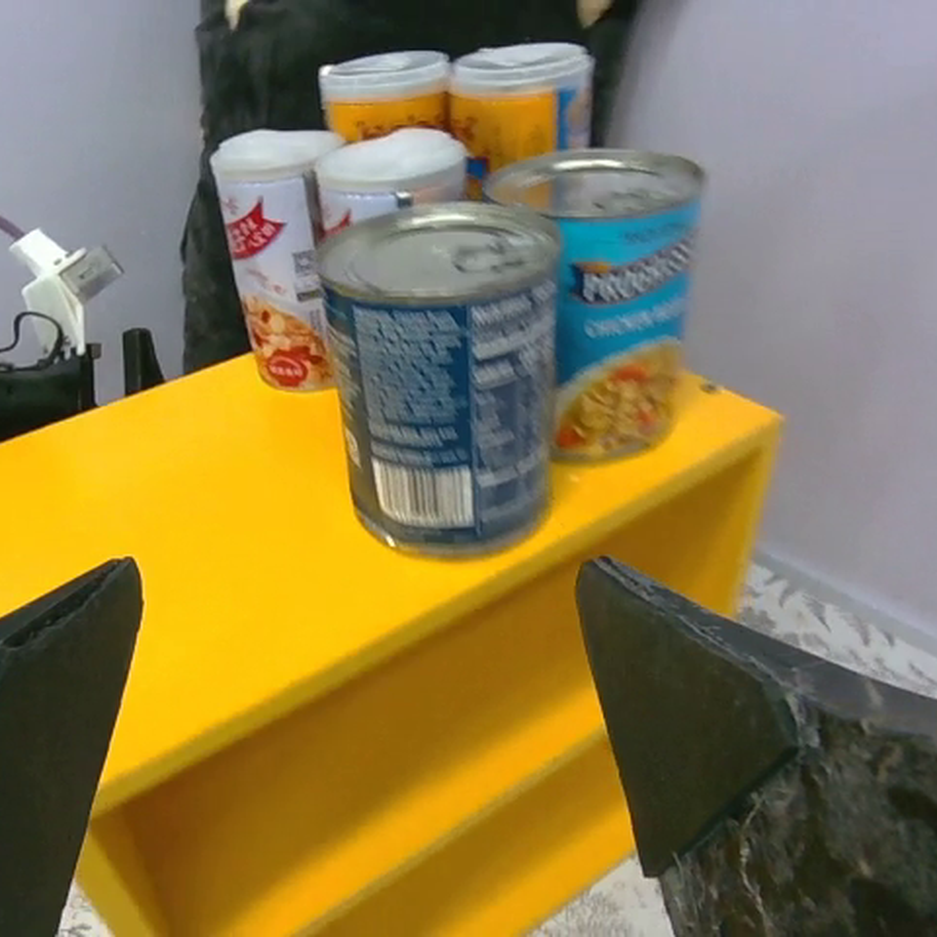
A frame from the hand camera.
For it to be horizontally centred in the picture, the white-lidded can at <264, 166> would have to travel to the right.
the white-lidded can at <264, 166> is the destination; in depth from the camera, the blue can at <442, 291> goes farther
With the white-lidded can at <264, 166> as the reference, the lid at <459, 252> lies to the right in the picture.
To get to the spot where the lid at <459, 252> is, the blue can at <442, 291> should go, by the camera's axes, 9 millimeters to the right, 20 millimeters up and 27 millimeters forward.
